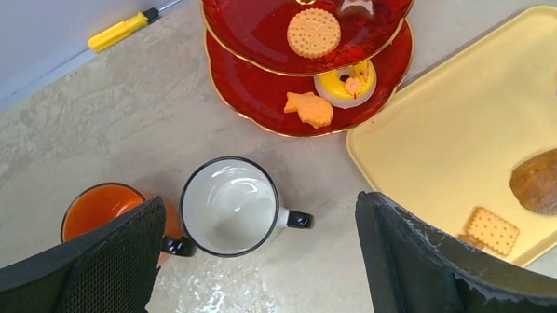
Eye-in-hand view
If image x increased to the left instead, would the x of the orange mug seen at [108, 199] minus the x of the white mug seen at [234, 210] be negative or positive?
positive
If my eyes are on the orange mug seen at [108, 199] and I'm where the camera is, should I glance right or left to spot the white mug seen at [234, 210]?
right
